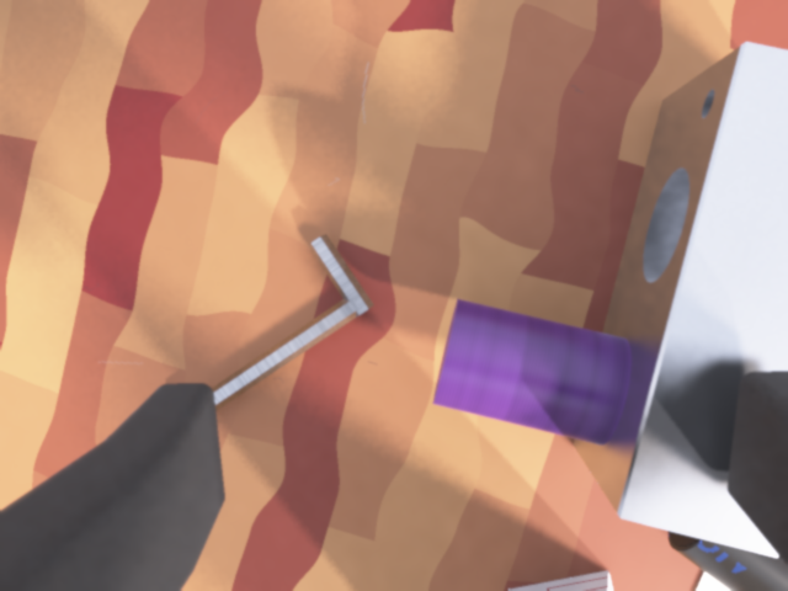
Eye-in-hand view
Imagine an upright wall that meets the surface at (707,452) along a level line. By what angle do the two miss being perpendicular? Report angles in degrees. 0°.
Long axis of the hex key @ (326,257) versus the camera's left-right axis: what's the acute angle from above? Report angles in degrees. 34°.
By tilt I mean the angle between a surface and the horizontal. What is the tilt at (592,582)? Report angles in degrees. 90°.
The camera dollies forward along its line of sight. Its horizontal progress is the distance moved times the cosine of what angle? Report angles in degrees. 84°.
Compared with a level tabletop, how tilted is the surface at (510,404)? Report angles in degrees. 32°.
